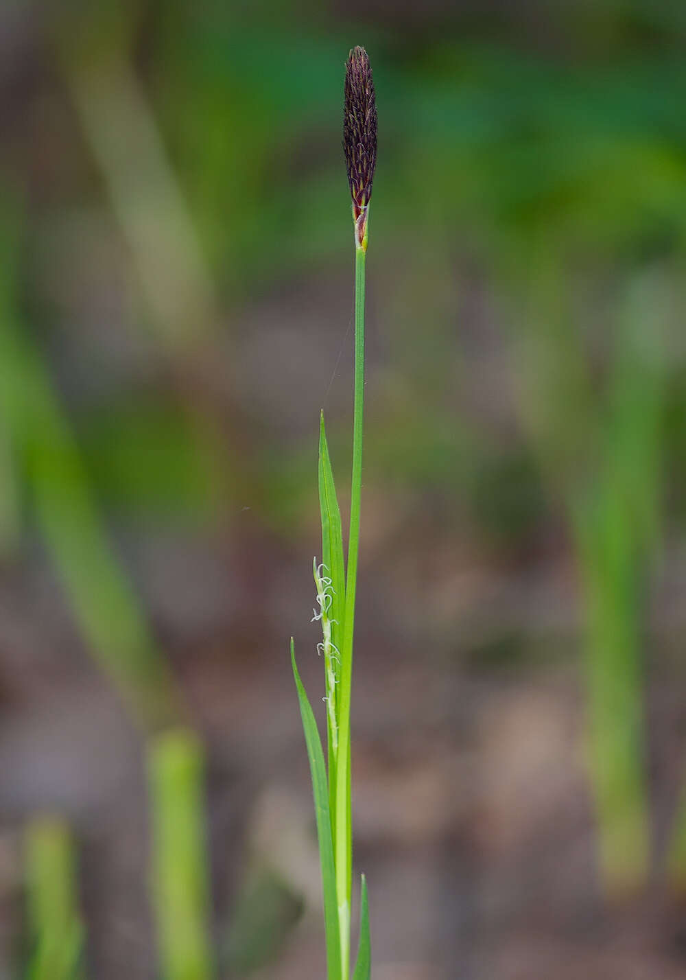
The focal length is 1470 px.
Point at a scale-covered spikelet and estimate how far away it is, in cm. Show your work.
Location: (359, 135)
Opposite edges: (359, 47), (361, 247)
Size in pixels = √((361 - 359)² + (247 - 47)²) = 200 px
Real size ≈ 2.5 cm
Depth = focal length · real size / size in pixels = 1470 · 2.5 / 200 = 18.4 cm
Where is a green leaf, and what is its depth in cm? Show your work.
Location: (333, 574)
Opposite edges: (322, 414), (333, 838)
Size in pixels = √((333 - 322)² + (838 - 414)²) = 424 px
Real size ≈ 5.5 cm
Depth = focal length · real size / size in pixels = 1470 · 5.5 / 424 = 19.1 cm
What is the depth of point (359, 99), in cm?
18.0
